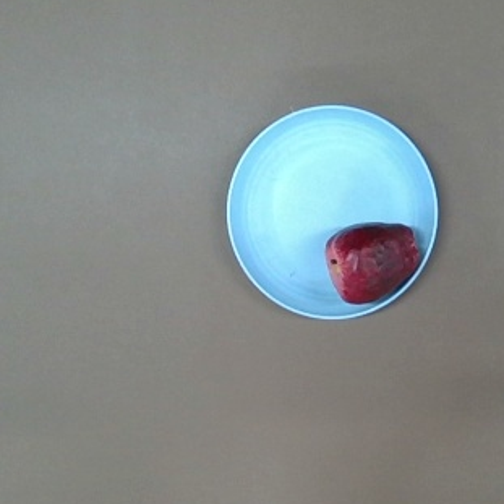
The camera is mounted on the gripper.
Would the centre of the photo get closer to the dark red apple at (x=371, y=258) if the dark red apple were nudged slightly leftward?
Yes.
To describe the light blue plate at (x=328, y=169) compared to the dark red apple in real life, which word is accurate, smaller or bigger?
Bigger.
